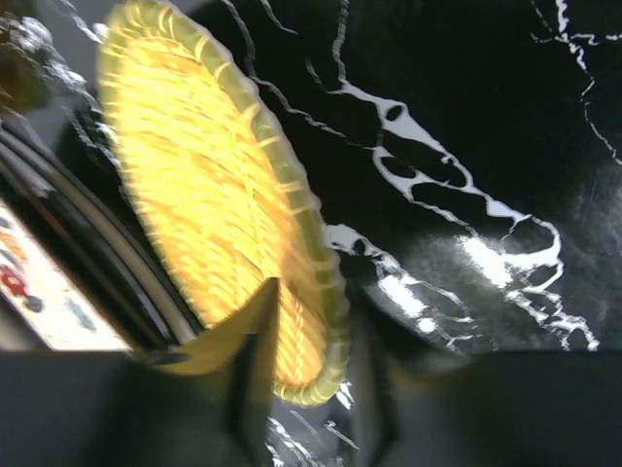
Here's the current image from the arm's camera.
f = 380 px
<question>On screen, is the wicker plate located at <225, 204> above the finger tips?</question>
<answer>Yes.</answer>
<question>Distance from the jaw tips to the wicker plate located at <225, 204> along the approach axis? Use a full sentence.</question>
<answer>Ignoring sideways offset, the wicker plate located at <225, 204> is ahead of the fingertips along the tool axis by 45 millimeters.</answer>
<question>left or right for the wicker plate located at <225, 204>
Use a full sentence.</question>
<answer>With respect to the fingers, the wicker plate located at <225, 204> is located on the left.</answer>
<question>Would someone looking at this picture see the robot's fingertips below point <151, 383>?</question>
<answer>No.</answer>
